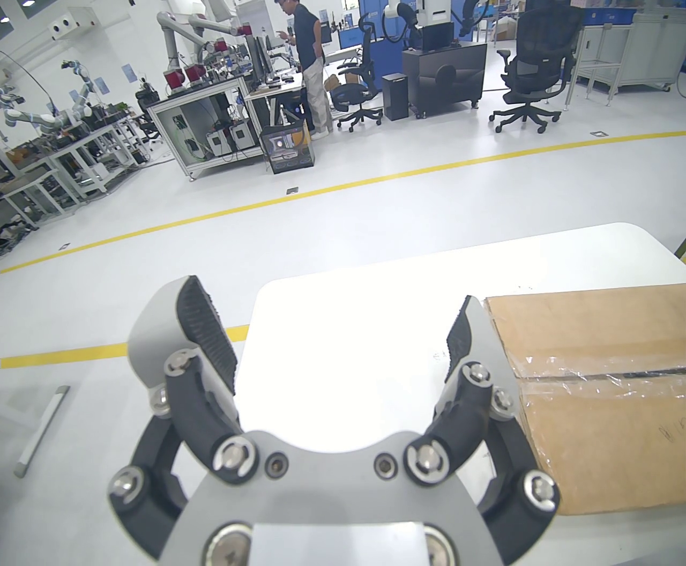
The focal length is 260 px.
Where along the depth axis is the box at (595, 375), counting from the camera? Reply in plain English.
=> Its depth is about 26 centimetres.
Is pixel (72, 225) nearer the camera than pixel (202, 378), or is it the reverse? Reply in plain English.
=> Looks like pixel (202, 378).
Which sits in front relative to the camera, pixel (311, 466) or pixel (124, 68)? Reply in plain English.
=> Looks like pixel (311, 466).
Please determine how far apart pixel (133, 75) and the box at (595, 375) are. Reply in plain English.
=> Somewhere around 774 centimetres.
